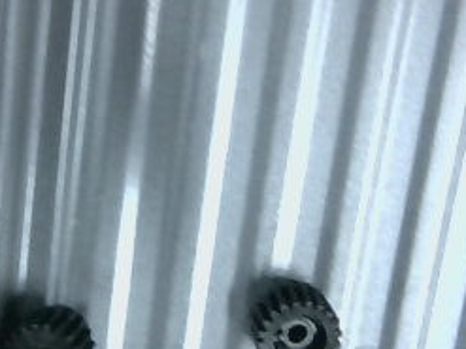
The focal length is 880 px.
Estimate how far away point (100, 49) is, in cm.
20.9
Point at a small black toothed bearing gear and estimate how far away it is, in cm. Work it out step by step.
Pixel: (297, 329)
Endpoints: (251, 327), (338, 327)
Size in pixels = 338 − 251 = 87 px
True size ≈ 2.1 cm
Depth = focal length × true size ÷ size in pixels = 880 × 2.1 ÷ 87 = 21.2 cm
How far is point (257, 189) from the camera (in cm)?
21.8
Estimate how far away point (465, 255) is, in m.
0.22
